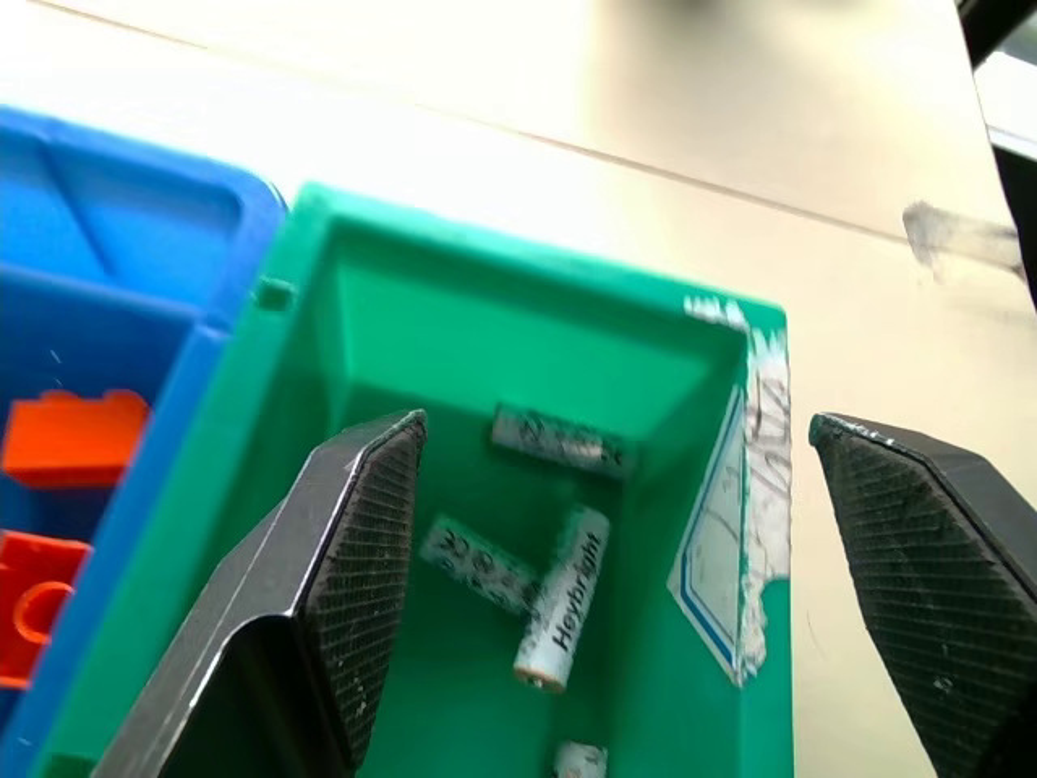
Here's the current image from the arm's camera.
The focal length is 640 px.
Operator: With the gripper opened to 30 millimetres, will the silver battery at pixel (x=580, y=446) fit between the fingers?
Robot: Yes.
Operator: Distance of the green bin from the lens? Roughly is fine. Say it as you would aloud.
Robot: One hundred seventy-two millimetres.
